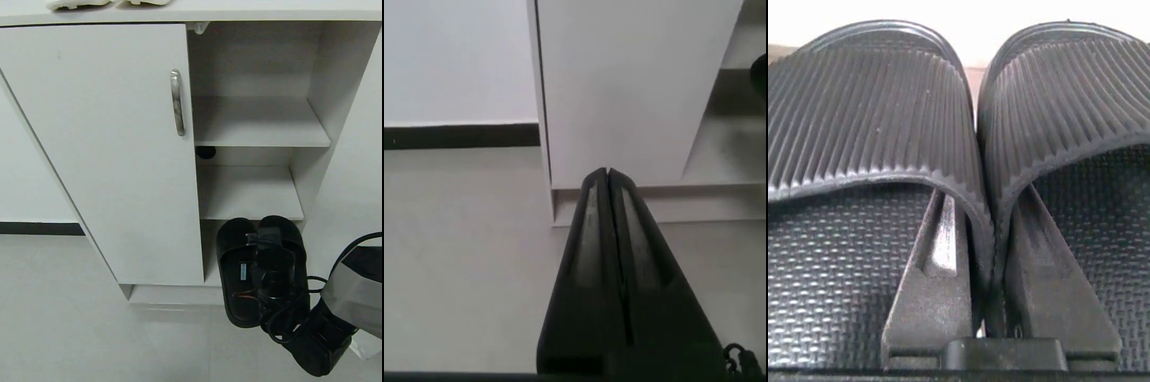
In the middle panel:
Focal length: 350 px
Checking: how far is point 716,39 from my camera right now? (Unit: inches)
14.7 inches
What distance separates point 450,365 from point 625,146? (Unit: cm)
40.4 centimetres
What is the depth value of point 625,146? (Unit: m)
0.486 metres
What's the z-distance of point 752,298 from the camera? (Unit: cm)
57.0 centimetres
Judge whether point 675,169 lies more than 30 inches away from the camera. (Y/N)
N
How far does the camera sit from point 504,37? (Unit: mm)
586 millimetres
